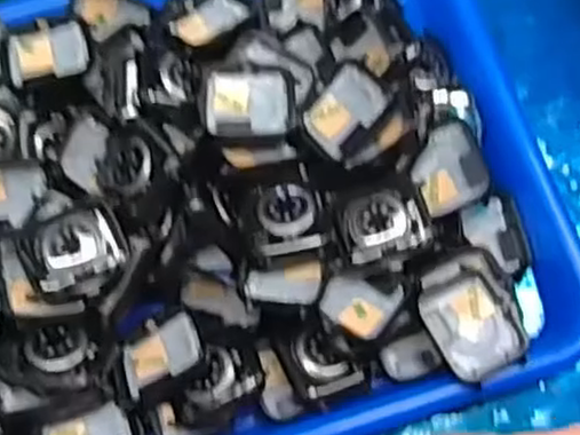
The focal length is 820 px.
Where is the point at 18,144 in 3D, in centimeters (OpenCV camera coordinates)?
(-12.2, -3.3, 37.4)

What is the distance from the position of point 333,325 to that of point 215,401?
0.194 feet

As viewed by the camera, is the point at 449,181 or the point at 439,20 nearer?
the point at 449,181

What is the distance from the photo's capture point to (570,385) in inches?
14.59

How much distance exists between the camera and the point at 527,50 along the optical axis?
0.423 metres

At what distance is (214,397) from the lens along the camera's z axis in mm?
348

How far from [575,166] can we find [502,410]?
12.5 centimetres

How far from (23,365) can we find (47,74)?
13.6 centimetres

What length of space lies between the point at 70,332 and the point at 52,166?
72 mm

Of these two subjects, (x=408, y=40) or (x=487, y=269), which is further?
(x=408, y=40)

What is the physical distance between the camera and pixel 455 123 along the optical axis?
37.5cm

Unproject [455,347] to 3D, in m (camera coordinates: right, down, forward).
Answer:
(0.071, 0.056, 0.350)

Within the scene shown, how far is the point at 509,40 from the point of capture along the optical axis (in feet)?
1.392

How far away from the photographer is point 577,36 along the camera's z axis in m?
0.428

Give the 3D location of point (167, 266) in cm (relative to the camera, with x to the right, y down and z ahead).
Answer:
(-5.3, 2.1, 35.7)

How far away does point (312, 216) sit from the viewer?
1.154 ft

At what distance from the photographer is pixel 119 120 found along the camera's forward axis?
0.383 meters

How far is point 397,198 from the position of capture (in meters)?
0.355

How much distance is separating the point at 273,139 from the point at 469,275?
109mm

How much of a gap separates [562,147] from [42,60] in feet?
0.841

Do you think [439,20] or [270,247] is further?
[439,20]
